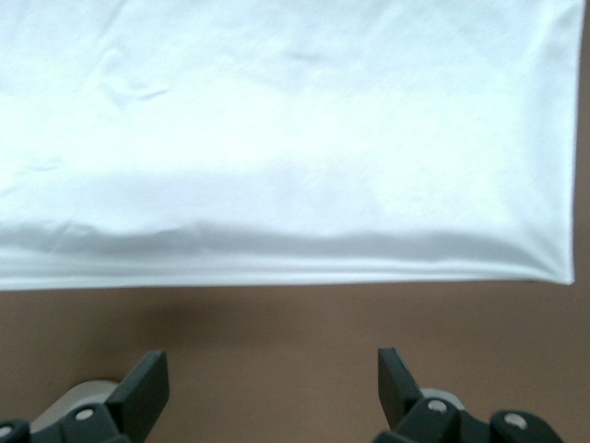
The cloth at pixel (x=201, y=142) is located 23 centimetres from the end effector's fingertips.
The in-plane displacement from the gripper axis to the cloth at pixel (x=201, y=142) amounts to 8 centimetres to the left and 11 centimetres up.
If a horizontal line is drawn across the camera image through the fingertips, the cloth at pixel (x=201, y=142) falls above it.
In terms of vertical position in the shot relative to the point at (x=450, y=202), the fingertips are further down.
